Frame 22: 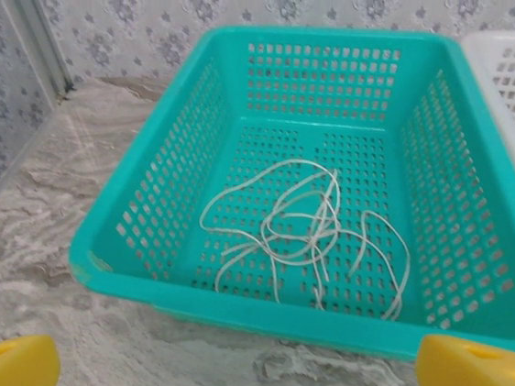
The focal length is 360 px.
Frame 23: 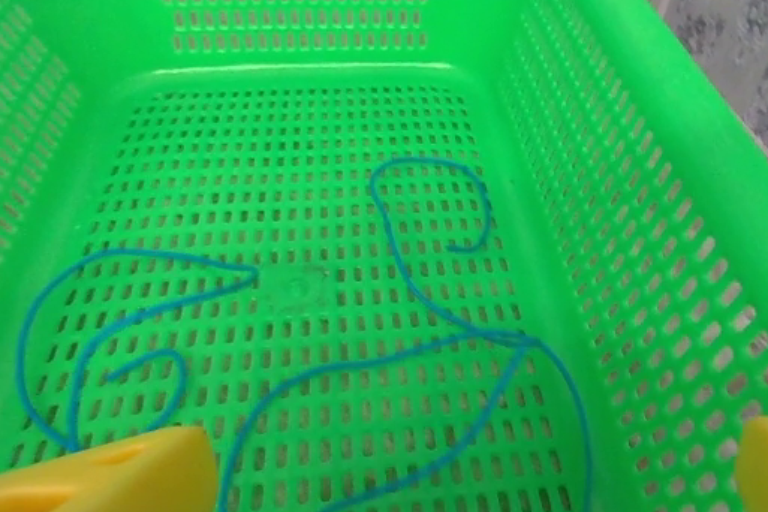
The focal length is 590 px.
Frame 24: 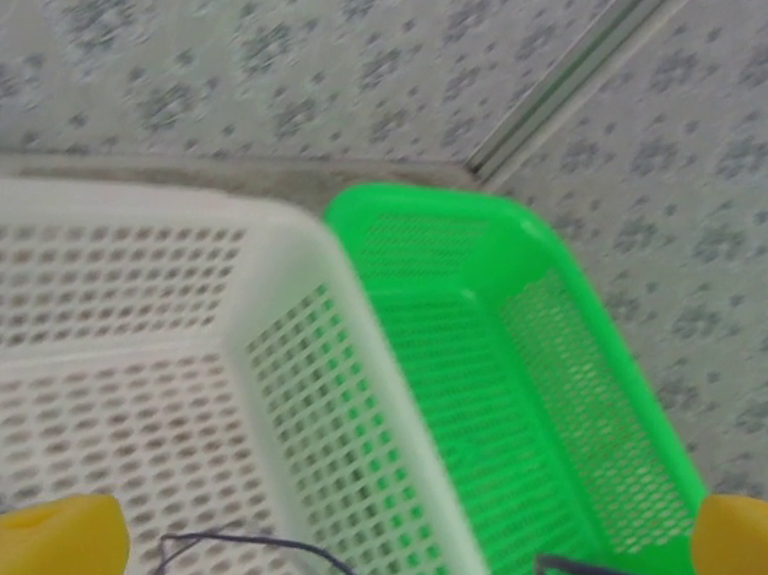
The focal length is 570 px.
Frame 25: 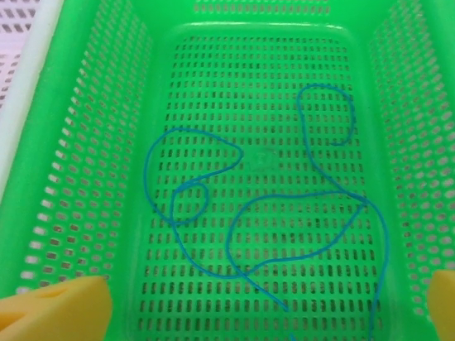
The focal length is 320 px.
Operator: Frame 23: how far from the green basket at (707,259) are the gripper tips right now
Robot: 8.9 centimetres
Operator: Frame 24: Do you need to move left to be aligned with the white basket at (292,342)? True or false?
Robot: True
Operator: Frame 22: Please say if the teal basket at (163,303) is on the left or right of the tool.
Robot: Left
